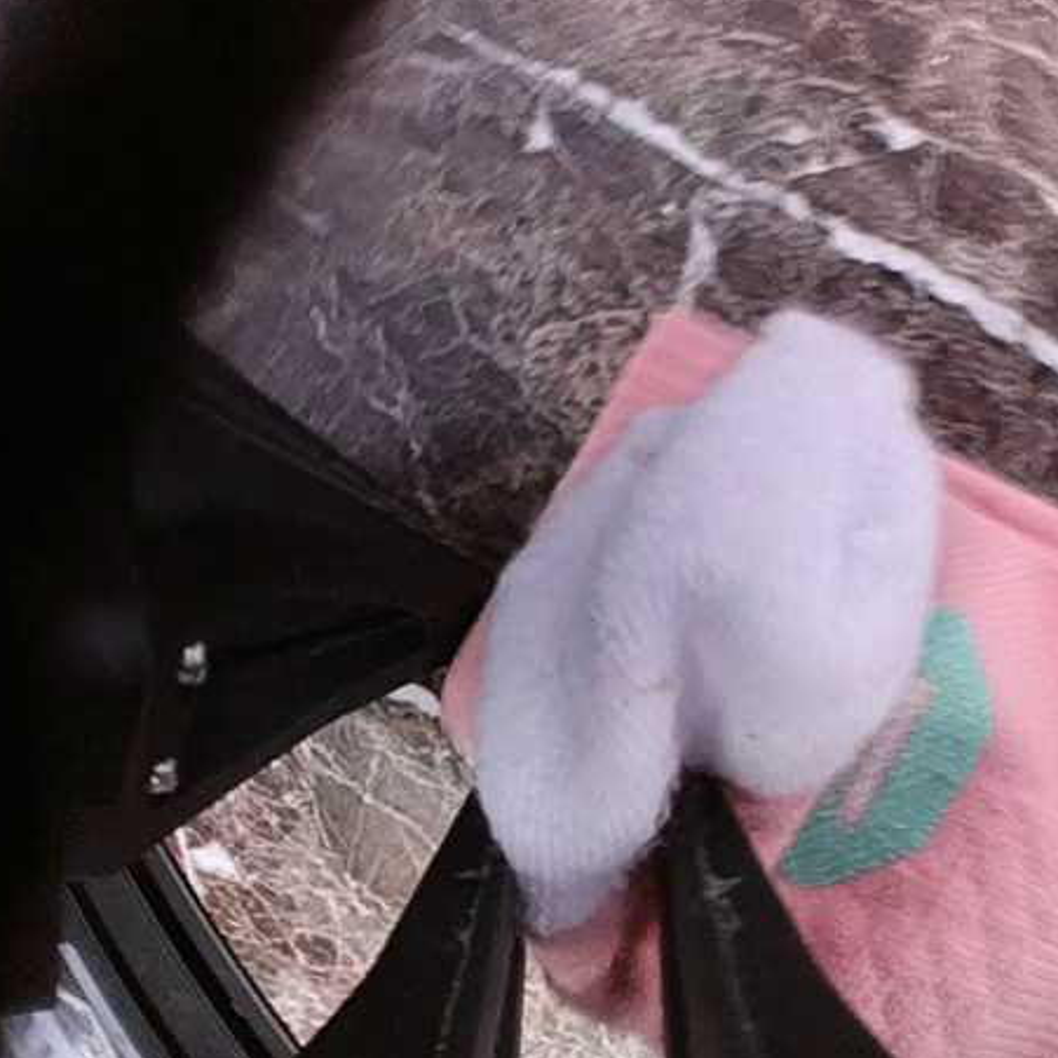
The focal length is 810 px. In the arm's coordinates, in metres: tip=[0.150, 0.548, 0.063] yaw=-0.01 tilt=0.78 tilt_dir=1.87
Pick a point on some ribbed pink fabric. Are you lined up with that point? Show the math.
Ribbed pink fabric: at (1019, 944)
Spot straight below the gripper: (597, 797)
Gap right in the picture ≈ 0.055 m
Gap up in the picture ≈ -0.032 m
Picture right, in the arm's axes = (cos(yaw), sin(yaw)) = (cos(-0.01), sin(-0.01)) = (1.000, -0.010)
Picture up, in the arm's axes = (-sin(yaw), cos(yaw)) = (0.010, 1.000)
Move = gap right * picture right + gap up * picture up = 0.055 * (1.000, -0.010) + (-0.032) * (0.010, 1.000) = (0.055, -0.033) m
Goal = tip + move = (0.150, 0.548) + (0.055, -0.033) = (0.205, 0.515) m
Length of the move = sqrt(0.055^2 + (-0.033)^2) = 0.064 m
Lined up (within 0.02 m)? 0.064 >= 0.02, so no
